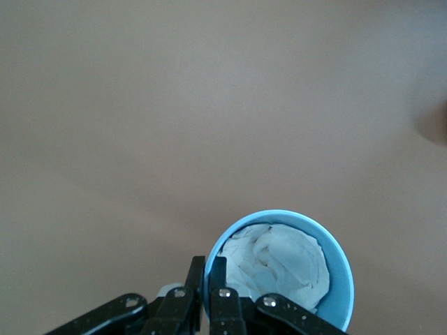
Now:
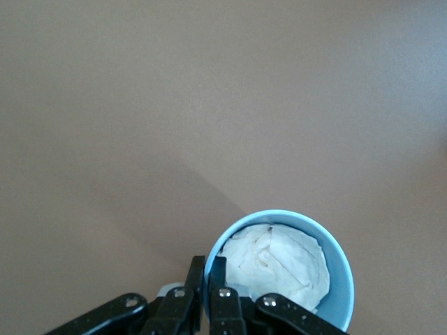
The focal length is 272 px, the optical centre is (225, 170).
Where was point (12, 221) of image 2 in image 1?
[159, 216]
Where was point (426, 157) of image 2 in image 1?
[399, 131]
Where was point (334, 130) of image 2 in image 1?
[339, 125]
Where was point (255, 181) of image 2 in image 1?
[295, 167]
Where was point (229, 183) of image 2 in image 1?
[280, 171]
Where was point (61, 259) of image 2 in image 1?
[192, 232]
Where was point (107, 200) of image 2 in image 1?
[210, 194]
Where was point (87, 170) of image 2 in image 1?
[195, 179]
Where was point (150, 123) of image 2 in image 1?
[225, 144]
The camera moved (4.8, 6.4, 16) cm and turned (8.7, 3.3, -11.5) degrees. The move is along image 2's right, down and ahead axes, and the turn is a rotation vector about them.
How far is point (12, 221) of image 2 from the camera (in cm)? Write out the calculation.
Same point in image 1: (159, 216)
Lens distortion: small
Without the rotation = (159, 216) rotated by (-8.7, -3.3, 11.5) degrees = (127, 244)
Disparity in x = 127 - 12 = 115 px
Pixels from centre = 127 - 225 = -98 px
Depth = (focal length × move right - pixels from centre × move ahead) / disparity = (272 × 4.8 - (-98) × 16) / 115 = (1305.6 - (-1568)) / 115 = 2873.6 / 115 = 25.0 cm
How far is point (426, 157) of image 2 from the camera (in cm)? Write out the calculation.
Same point in image 1: (399, 131)
Lens distortion: small
Without the rotation = (399, 131) rotated by (-8.7, -3.3, 11.5) degrees = (378, 206)
Disparity in y = 206 - 157 = 49 px
Pixels from centre = 206 - 170 = 36 px
Depth = (focal length × move down - pixels from centre × move ahead) / disparity = (272 × 6.4 - 36 × 16) / 49 = (1740.8 - 576) / 49 = 1164.8 / 49 = 23.8 cm
